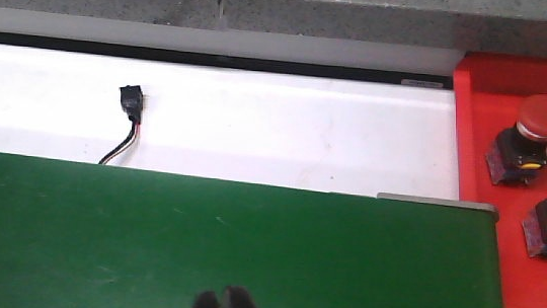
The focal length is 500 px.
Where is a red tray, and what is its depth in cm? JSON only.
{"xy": [491, 82], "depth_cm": 45.6}
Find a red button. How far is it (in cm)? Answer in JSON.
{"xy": [532, 116], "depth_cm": 36.0}
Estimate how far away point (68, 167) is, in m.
0.37
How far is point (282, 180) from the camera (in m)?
0.44
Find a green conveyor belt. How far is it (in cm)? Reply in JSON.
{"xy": [82, 262], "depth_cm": 33.4}
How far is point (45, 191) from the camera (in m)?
0.36
